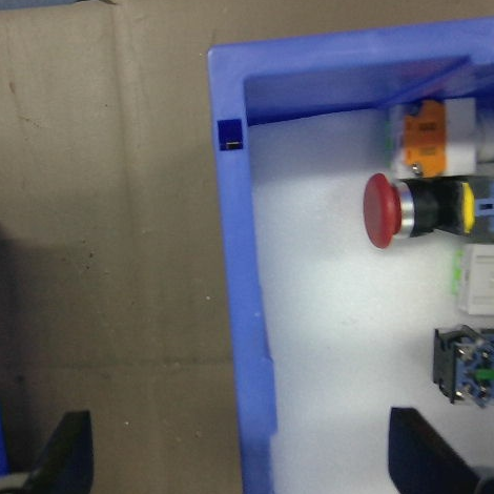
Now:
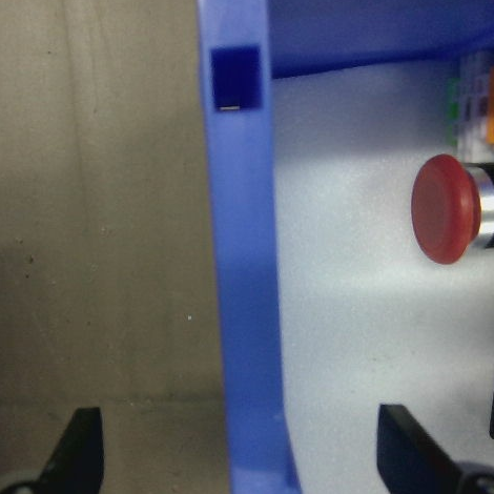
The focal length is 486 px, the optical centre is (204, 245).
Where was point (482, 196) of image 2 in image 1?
[403, 201]
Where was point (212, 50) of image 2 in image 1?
[218, 121]
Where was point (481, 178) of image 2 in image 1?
[403, 189]
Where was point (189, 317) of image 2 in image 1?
[208, 298]
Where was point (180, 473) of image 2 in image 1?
[200, 419]
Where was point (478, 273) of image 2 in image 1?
[415, 258]
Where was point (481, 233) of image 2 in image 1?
[404, 226]
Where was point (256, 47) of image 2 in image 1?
[240, 119]
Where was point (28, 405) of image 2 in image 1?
[86, 366]
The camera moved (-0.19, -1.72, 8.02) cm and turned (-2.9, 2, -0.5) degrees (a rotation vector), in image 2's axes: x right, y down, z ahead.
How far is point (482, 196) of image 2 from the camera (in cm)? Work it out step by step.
In image 1: (403, 201)
Lens distortion: small
With the camera's turn undone = (403, 201) rotated by (2.9, -2, 0.5) degrees = (385, 178)
Shift in x = 385 - 482 = -97 px
Pixels from centre = 385 - 204 = 181 px
Depth = (focal length * move right - pixels from centre * move ahead) / shift = (486 * (-0.19) - 181 * 8.02) / (-97) = (-92.34 - 1451.62) / (-97) = -1543.96 / (-97) = 15.9 cm
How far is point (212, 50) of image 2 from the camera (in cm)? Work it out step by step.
In image 1: (218, 121)
Lens distortion: small
With the camera's turn undone = (218, 121) rotated by (2.9, -2, 0.5) degrees = (202, 95)
Shift in y = 95 - 50 = 45 px
Pixels from centre = 95 - 245 = -150 px
Depth = (focal length * move down - pixels from centre * move ahead) / shift = (486 * (-1.72) - (-150) * 8.02) / 45 = (-835.92 - (-1203)) / 45 = 367.08 / 45 = 8.2 cm
